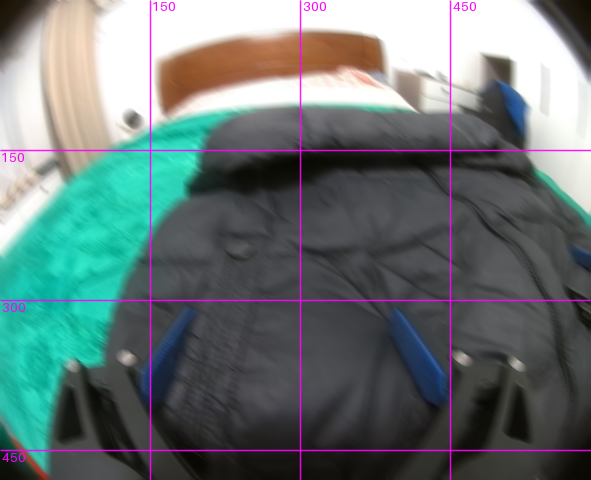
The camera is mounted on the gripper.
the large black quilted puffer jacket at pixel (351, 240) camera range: 0.144 m
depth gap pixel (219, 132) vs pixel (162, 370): 0.142 m
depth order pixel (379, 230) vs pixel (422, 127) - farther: pixel (422, 127)
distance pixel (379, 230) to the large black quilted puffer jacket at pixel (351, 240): 0.023 m
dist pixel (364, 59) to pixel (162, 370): 2.119 m
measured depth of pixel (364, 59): 1.358 m
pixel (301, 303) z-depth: 0.113 m
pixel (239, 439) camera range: 0.064 m
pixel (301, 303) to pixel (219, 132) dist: 0.193 m
